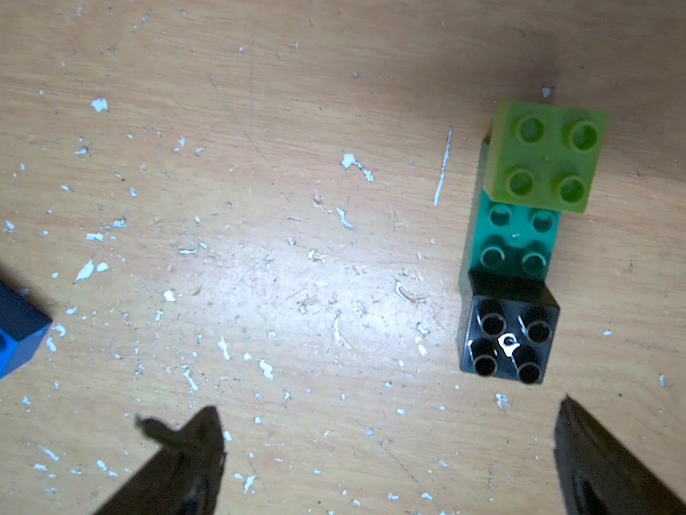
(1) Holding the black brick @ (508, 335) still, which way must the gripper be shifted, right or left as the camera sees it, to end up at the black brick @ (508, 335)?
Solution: Right
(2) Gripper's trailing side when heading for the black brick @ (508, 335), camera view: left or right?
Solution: Left
